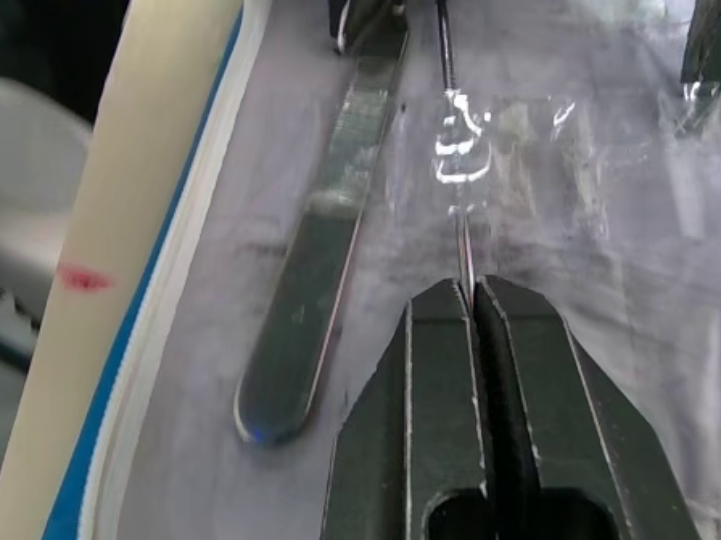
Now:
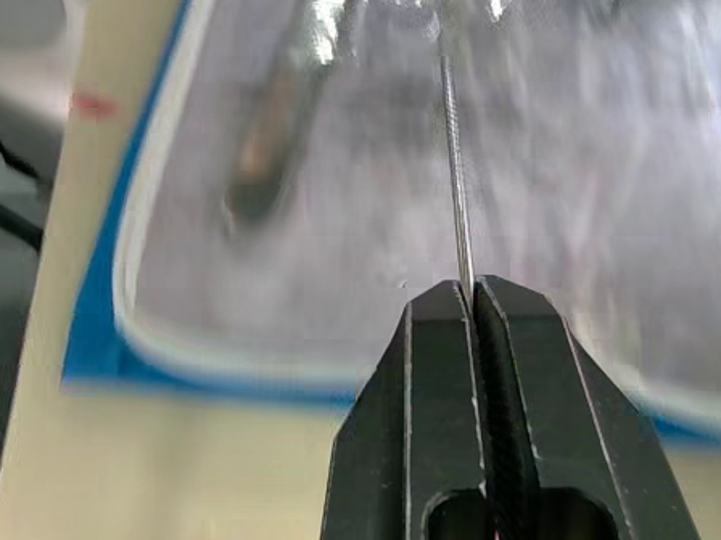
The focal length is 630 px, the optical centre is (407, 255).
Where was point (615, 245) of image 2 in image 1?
out of view
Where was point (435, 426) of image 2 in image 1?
on the gripper
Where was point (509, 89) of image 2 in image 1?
[590, 219]
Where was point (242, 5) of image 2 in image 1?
[259, 147]
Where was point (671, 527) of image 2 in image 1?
on the gripper
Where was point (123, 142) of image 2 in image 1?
[114, 321]
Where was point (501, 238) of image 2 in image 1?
hidden
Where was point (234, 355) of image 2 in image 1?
out of view
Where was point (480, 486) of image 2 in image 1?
on the gripper
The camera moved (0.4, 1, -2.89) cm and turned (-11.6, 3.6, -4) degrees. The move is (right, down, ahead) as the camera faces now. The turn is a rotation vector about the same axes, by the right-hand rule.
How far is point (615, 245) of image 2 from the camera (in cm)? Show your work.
Match in image 1: out of view, so can't triangulate
Estimated depth ≈ 12.8 cm
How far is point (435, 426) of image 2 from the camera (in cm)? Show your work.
Match in image 1: it moves with the camera, so can't triangulate
Estimated depth ≈ 6.2 cm
